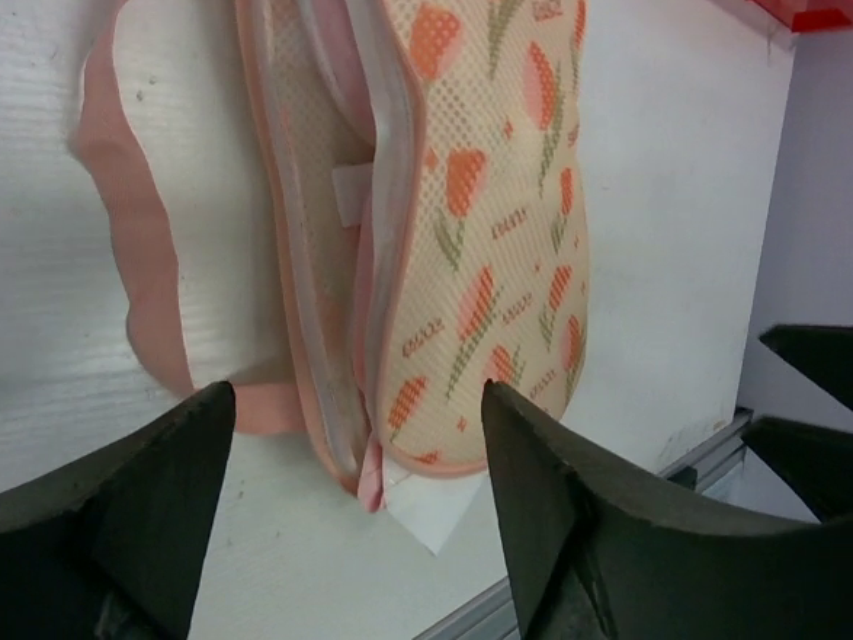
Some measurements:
In which lateral direction, left or right, does the bag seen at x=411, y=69 sit relative to the gripper?
(A) left (B) right
=> (B) right
Does the TCP fall short of the bag after 6.2 centimetres along its heading?
(A) No (B) Yes
=> (B) Yes
